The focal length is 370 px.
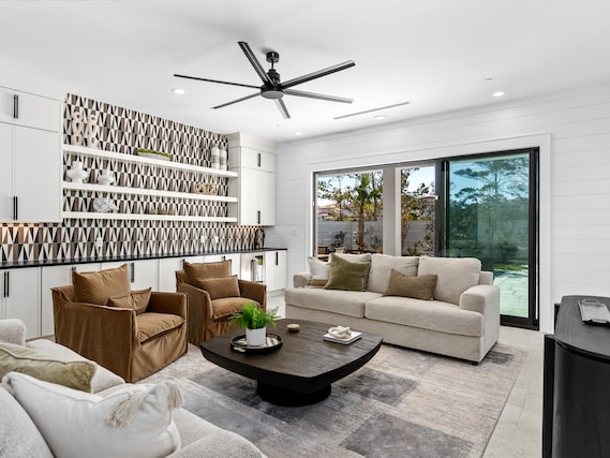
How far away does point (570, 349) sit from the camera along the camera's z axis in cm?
120

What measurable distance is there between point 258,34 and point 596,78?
3.60m

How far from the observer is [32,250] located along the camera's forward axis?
4305mm

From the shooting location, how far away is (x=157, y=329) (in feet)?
10.4

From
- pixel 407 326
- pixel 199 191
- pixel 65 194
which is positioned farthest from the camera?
pixel 199 191

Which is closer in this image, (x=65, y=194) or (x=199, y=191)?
(x=65, y=194)

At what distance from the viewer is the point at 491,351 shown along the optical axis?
12.3 ft

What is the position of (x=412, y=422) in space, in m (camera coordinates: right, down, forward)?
(0.68, 1.23, 2.38)

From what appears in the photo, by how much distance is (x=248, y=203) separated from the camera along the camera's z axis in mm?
6536

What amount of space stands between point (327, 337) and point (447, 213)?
3101 millimetres

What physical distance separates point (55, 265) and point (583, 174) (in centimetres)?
590

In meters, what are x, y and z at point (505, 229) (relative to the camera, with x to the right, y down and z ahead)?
(2.60, 0.00, 4.82)

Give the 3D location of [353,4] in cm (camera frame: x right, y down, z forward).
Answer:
(35, -164, 272)

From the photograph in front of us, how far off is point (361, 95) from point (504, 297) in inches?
124

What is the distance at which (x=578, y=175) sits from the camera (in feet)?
13.9

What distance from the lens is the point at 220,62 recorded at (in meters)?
3.66

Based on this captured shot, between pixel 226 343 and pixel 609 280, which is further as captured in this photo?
pixel 609 280

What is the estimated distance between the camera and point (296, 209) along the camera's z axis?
6828 millimetres

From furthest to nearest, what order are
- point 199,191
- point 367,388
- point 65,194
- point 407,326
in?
1. point 199,191
2. point 65,194
3. point 407,326
4. point 367,388

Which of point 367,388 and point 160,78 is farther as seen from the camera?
point 160,78

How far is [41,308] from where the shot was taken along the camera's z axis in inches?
152

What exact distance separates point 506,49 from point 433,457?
3358 mm

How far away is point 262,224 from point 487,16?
189 inches
